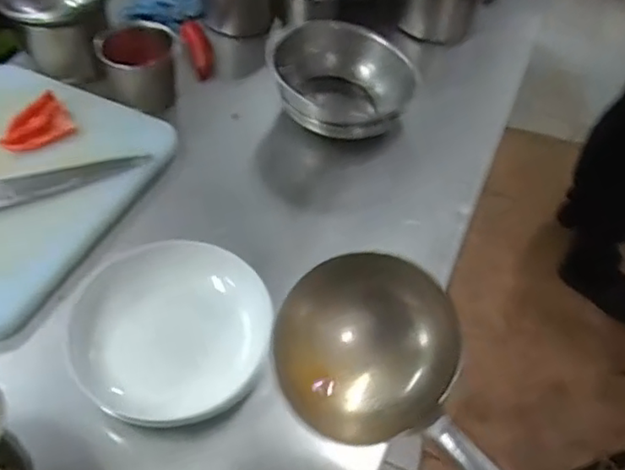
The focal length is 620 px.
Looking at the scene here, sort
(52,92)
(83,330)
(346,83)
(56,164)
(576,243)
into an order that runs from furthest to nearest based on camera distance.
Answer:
1. (576,243)
2. (346,83)
3. (52,92)
4. (56,164)
5. (83,330)

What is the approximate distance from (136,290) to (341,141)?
0.409 meters

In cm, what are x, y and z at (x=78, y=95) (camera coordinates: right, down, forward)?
(-34.1, -20.4, 90.3)

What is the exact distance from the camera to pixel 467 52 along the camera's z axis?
4.001 feet

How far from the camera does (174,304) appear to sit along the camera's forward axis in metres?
0.711

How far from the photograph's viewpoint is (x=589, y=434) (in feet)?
5.089

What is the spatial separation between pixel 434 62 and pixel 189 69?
0.453 m

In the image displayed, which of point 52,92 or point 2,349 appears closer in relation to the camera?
point 2,349

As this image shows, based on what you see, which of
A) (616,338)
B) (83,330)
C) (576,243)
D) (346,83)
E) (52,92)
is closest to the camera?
(83,330)

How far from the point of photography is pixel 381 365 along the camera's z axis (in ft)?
1.571

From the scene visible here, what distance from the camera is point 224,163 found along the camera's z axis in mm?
896

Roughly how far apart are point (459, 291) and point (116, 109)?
1.261m

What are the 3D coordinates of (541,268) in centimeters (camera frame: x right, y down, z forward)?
(69.2, 10.1, 186.4)

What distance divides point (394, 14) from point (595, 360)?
1.102 meters

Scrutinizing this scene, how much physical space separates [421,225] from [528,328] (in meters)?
1.055

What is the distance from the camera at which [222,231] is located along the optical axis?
82.7 cm

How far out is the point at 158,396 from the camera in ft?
2.114

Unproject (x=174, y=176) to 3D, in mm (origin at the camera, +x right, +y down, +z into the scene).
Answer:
(-198, -84, 887)

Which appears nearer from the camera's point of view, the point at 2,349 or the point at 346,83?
the point at 2,349

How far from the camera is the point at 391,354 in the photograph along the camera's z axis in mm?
481

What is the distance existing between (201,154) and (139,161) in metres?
0.102

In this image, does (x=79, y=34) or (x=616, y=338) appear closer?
(x=79, y=34)

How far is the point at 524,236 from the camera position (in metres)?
1.866
